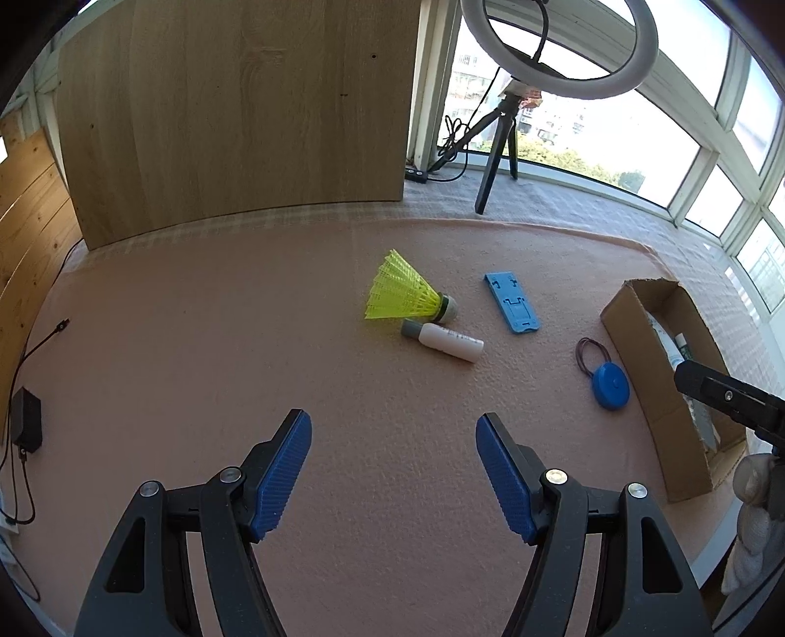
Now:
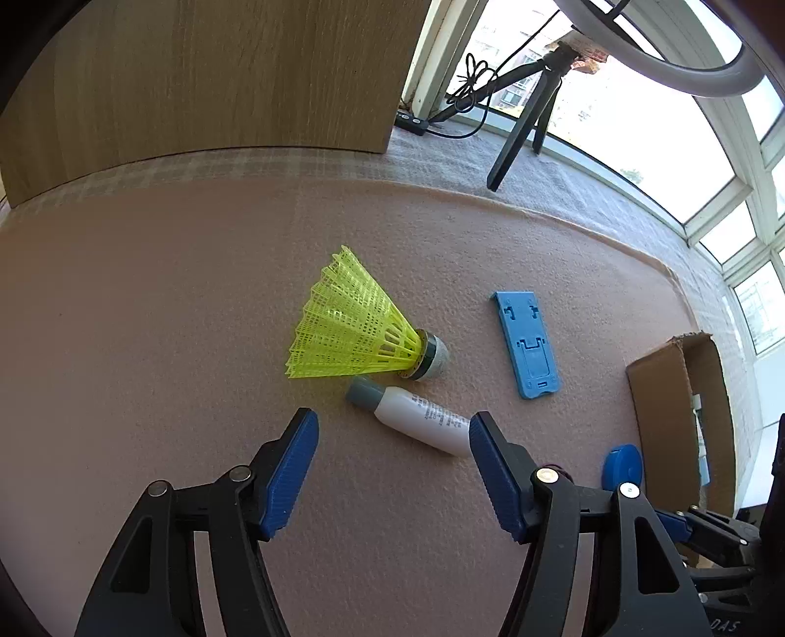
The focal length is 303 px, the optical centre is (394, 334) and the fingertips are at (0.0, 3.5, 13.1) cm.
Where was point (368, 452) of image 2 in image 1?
[417, 363]
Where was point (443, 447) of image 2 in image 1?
[464, 356]
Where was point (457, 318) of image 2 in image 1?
[462, 291]
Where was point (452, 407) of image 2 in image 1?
[466, 334]
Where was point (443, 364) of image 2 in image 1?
[456, 311]
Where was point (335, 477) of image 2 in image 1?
[399, 378]
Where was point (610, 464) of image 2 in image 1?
[595, 377]
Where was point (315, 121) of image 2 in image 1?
[352, 183]
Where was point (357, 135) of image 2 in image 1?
[382, 189]
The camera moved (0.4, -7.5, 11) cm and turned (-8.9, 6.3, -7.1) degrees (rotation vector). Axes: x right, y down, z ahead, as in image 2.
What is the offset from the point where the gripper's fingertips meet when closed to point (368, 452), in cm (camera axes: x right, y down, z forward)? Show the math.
In image 1: (417, 363)
Lens distortion: small
Corrected for the turn = (417, 363) rotated by (8.9, -6.3, 7.1) degrees = (383, 316)
Parallax in y = 316 - 452 = -136 px
Pixels from centre = 316 - 334 = -18 px
Depth = (focal length * move down - pixels from centre * move ahead) / parallax = (303 * (-7.5) - (-18) * 11) / (-136) = (-2272.5 - (-198)) / (-136) = -2074.5 / (-136) = 15.3 cm
Right of the camera ≈ -1.4 cm
Down from the camera ≈ 6.3 cm
From the fingertips = (right, down, depth) - fingertips = (-1.4, 6.3, 15.3) - (0.0, 3.5, 13.1) = (-1.4, 2.8, 2.2) cm
Is that point where the fingertips would close? no
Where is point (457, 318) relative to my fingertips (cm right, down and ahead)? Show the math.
In image 1: (462, 291)
Lens distortion: small
Corrected for the turn = (462, 291) rotated by (8.9, -6.3, 7.1) degrees = (437, 250)
Parallax in y = 250 - 318 = -68 px
Pixels from centre = 250 - 334 = -84 px
Depth = (focal length * move down - pixels from centre * move ahead) / parallax = (303 * (-7.5) - (-84) * 11) / (-68) = (-2272.5 - (-924)) / (-68) = -1348.5 / (-68) = 19.8 cm
Right of the camera = (x - centre x) * depth / focal length = (457 - 394) * 19.8 / 303 = 4.1 cm
Down from the camera = (y - centre y) * depth / focal length = (318 - 334) * 19.8 / 303 = -1.0 cm
From the fingertips = (right, down, depth) - fingertips = (4.1, -1.0, 19.8) - (0.0, 3.5, 13.1) = (4.1, -4.5, 6.7) cm
Is that point where the fingertips would close? no
